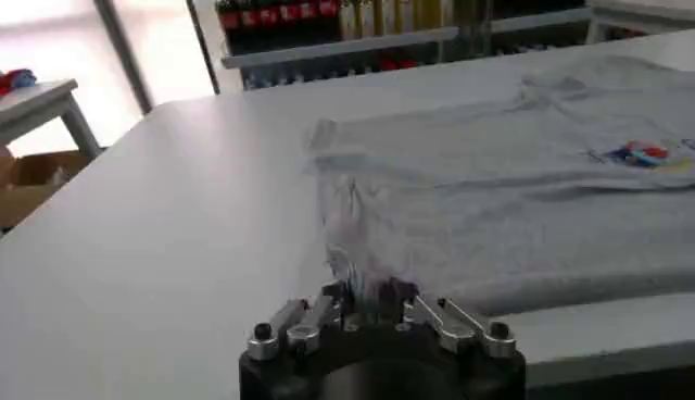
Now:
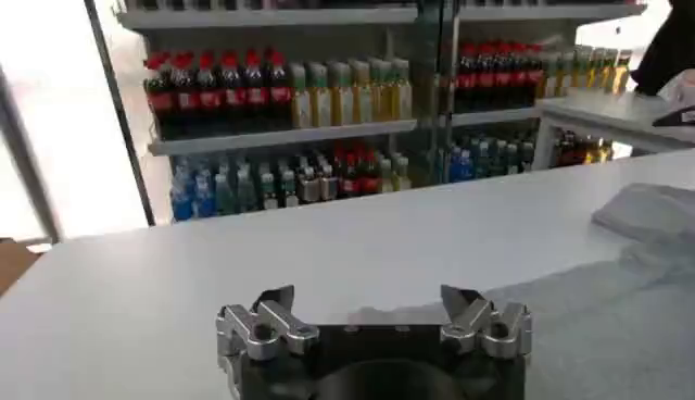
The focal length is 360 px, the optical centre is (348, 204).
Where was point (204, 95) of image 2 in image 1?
[262, 12]
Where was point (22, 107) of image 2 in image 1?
[130, 35]
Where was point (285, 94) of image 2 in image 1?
[331, 7]
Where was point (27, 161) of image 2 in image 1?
[138, 81]
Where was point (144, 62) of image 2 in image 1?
out of view
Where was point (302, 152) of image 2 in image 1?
[351, 66]
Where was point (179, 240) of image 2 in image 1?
[228, 101]
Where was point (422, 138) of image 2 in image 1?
[463, 46]
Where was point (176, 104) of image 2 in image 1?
[240, 22]
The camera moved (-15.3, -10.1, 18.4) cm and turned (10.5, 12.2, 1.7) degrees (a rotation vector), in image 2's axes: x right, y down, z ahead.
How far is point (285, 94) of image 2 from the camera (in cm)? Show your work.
In image 1: (331, 7)
Lens distortion: small
With the camera's turn undone = (331, 7) rotated by (-10.5, -12.2, -1.7) degrees = (252, 83)
Parallax in x = 252 - 285 = -33 px
Pixels from centre = 252 - 348 = -96 px
Depth = (focal length × move right - pixels from centre × move ahead) / parallax = (360 × (-15.3) - (-96) × 18.4) / (-33) = (-5508 - (-1766.4)) / (-33) = -3741.6 / (-33) = 113.4 cm
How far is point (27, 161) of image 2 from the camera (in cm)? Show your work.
In image 1: (138, 81)
Lens distortion: small
With the camera's turn undone = (138, 81) rotated by (-10.5, -12.2, -1.7) degrees = (29, 145)
Parallax in y = 145 - 161 = -16 px
Pixels from centre = 145 - 204 = -59 px
Depth = (focal length × move down - pixels from centre × move ahead) / parallax = (360 × (-10.1) - (-59) × 18.4) / (-16) = (-3636 - (-1085.6)) / (-16) = -2550.4 / (-16) = 159.4 cm
